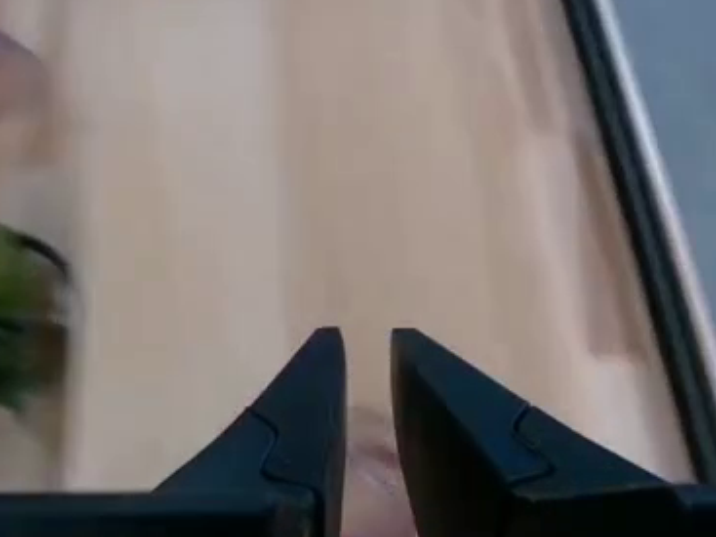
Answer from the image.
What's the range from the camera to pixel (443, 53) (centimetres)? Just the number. 44.0
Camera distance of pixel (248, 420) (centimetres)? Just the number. 7.2
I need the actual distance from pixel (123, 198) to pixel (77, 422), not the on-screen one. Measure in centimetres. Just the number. 10.1
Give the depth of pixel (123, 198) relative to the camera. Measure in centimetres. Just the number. 28.5
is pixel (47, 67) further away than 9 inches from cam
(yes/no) yes
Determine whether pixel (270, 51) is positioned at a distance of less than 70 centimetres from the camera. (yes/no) yes
